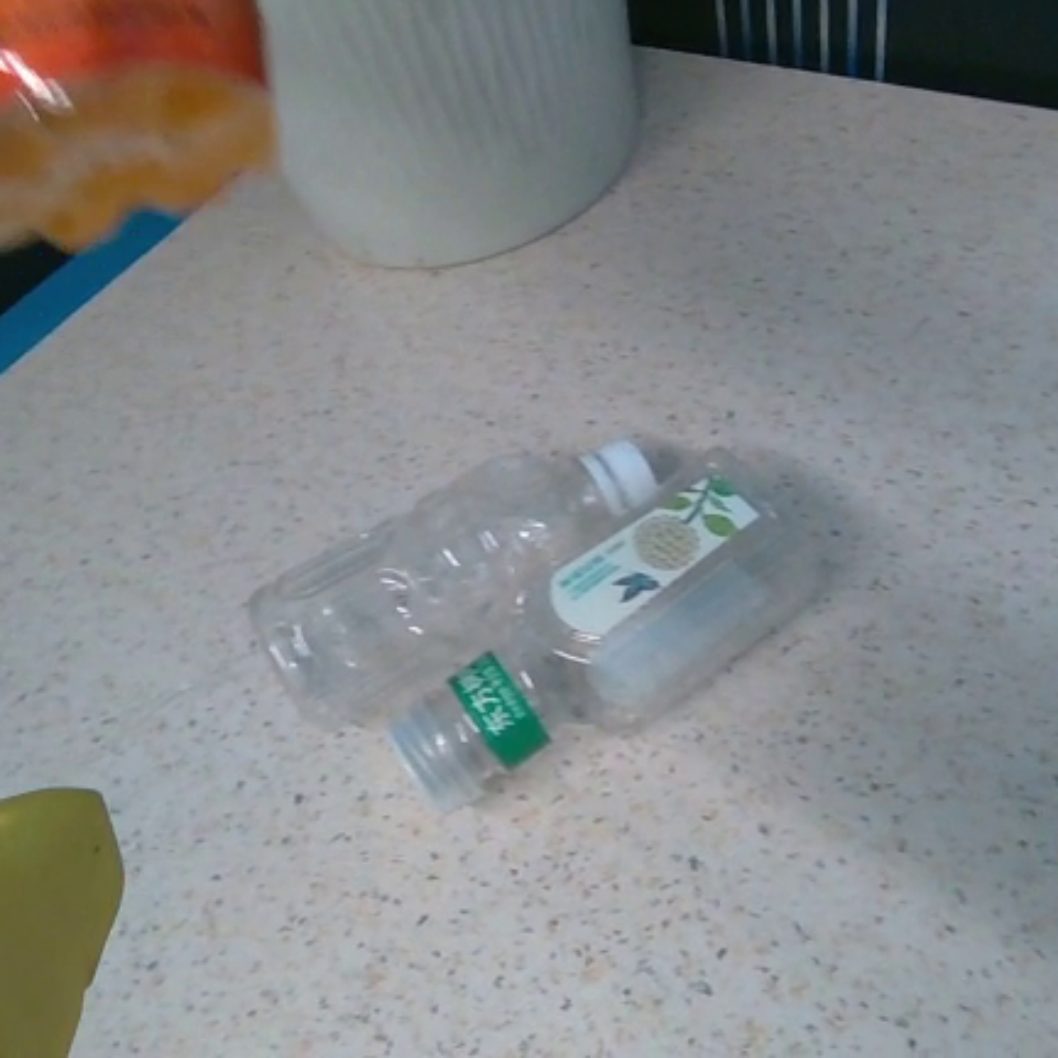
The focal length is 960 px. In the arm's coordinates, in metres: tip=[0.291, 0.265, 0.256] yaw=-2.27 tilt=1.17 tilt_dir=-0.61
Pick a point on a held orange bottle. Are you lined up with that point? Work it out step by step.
Held orange bottle: at (57, 45)
Spot straight below the gripper: below the image
Gap right in the image ≈ -0.066 m
Gap up in the image ≈ 0.101 m
Image right, in the arm's axes = (cos(yaw), sin(yaw)) = (cos(-2.27), sin(-2.27)) = (-0.644, -0.765)
Image up, in the arm's axes = (-sin(yaw), cos(yaw)) = (0.765, -0.644)
Move = gap right × image right + gap up × image up = -0.066 × (-0.644, -0.765) + 0.101 × (0.765, -0.644) = (0.120, -0.015) m
Goal = tip + move = (0.291, 0.265) + (0.120, -0.015) = (0.411, 0.250) m
Distance to move = √(0.120² + (-0.015)²) = 0.121 m
Lined up (within 0.02 m)? 0.121 ≥ 0.02, so no
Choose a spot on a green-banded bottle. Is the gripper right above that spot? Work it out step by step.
Green-banded bottle: at (696, 618)
Spot straight below the gripper: below the image
Gap right in the image ≈ -0.002 m
Gap up in the image ≈ 0.144 m
Image right, in the arm's axes = (cos(yaw), sin(yaw)) = (cos(-2.27), sin(-2.27)) = (-0.644, -0.765)
Image up, in the arm's axes = (-sin(yaw), cos(yaw)) = (0.765, -0.644)
Move = gap right × image right + gap up × image up = -0.002 × (-0.644, -0.765) + 0.144 × (0.765, -0.644) = (0.111, -0.091) m
Goal = tip + move = (0.291, 0.265) + (0.111, -0.091) = (0.402, 0.174) m
Distance to move = √(0.111² + (-0.091)²) = 0.144 m
Lined up (within 0.02 m)? 0.144 ≥ 0.02, so no
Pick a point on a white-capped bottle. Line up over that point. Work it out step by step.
White-capped bottle: at (400, 596)
Spot straight below the gripper: below the image
Gap right in the image ≈ -0.105 m
Gap up in the image ≈ 0.157 m
Image right, in the arm's axes = (cos(yaw), sin(yaw)) = (cos(-2.27), sin(-2.27)) = (-0.644, -0.765)
Image up, in the arm's axes = (-sin(yaw), cos(yaw)) = (0.765, -0.644)
Move = gap right × image right + gap up × image up = -0.105 × (-0.644, -0.765) + 0.157 × (0.765, -0.644) = (0.188, -0.021) m
Goal = tip + move = (0.291, 0.265) + (0.188, -0.021) = (0.479, 0.244) m
Distance to move = √(0.188² + (-0.021)²) = 0.189 m
Lined up before the move (within 0.02 m)? 0.189 ≥ 0.02, so no
